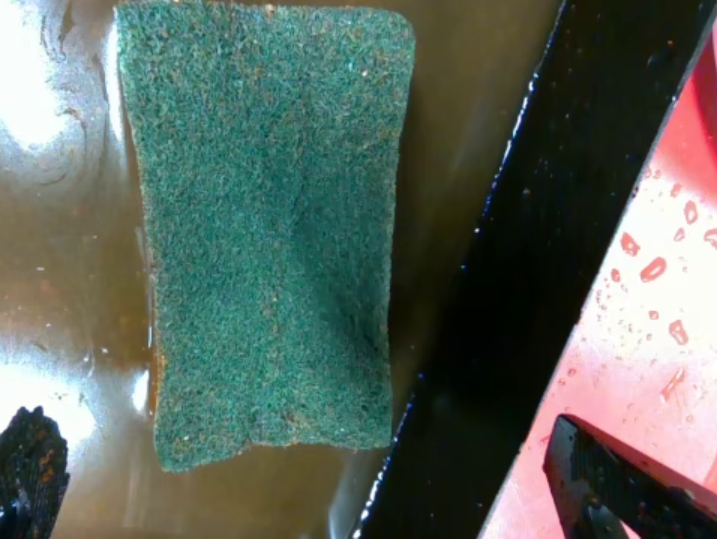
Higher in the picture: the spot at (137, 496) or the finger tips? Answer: the finger tips
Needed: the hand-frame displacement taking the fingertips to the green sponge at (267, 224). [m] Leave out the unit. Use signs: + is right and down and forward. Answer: (-0.008, -0.030, +0.041)
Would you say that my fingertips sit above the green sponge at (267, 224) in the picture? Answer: no
